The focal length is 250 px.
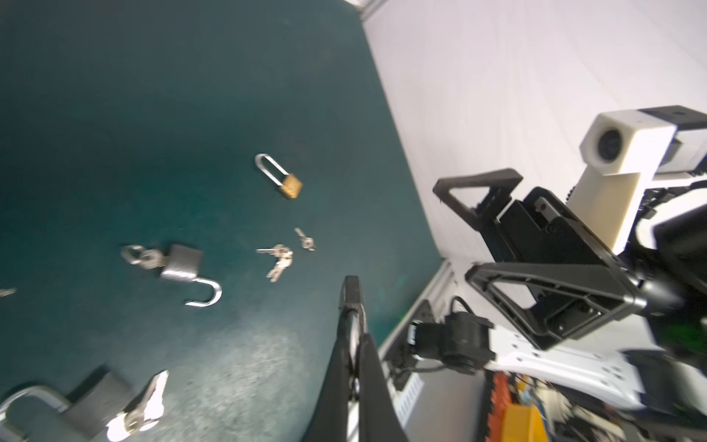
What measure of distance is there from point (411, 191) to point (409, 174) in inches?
1.93

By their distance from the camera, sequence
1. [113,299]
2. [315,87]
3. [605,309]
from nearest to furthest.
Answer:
[605,309] < [113,299] < [315,87]

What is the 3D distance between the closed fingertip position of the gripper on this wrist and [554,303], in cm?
14.7

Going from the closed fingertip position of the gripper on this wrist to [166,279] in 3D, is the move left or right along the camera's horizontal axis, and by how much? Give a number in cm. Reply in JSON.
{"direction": "left", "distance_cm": 17.8}

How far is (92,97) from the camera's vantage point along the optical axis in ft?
0.764

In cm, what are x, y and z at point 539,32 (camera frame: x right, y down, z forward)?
(40.7, -35.9, 52.9)

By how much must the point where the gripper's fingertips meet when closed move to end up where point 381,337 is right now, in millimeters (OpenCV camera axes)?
(59, 164, 361)

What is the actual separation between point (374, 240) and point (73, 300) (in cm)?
41.0

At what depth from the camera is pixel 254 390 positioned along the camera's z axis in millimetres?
278

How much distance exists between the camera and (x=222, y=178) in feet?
1.002

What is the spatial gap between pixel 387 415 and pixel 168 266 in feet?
0.831

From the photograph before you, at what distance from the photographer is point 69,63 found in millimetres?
226

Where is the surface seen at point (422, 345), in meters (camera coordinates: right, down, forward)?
(0.141, 0.241, 0.478)

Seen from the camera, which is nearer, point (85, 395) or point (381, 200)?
point (85, 395)

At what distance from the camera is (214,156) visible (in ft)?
0.998

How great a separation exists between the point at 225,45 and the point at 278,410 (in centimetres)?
45.3

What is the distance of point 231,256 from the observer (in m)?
0.293

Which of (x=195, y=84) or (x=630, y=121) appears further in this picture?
(x=195, y=84)

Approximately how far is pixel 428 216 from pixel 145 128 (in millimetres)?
688

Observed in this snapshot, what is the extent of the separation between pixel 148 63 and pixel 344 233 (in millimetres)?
333

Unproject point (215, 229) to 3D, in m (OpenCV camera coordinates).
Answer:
(-0.155, 0.019, 0.287)

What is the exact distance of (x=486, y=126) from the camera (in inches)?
24.58

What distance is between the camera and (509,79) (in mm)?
576

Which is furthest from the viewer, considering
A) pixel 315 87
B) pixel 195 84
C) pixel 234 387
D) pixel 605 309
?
pixel 315 87

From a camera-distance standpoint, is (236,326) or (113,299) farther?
(236,326)

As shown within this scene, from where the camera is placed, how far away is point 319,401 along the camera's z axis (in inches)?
2.54

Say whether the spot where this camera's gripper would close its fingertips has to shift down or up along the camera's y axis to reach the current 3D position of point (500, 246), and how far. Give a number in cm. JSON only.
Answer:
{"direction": "up", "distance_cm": 2.0}
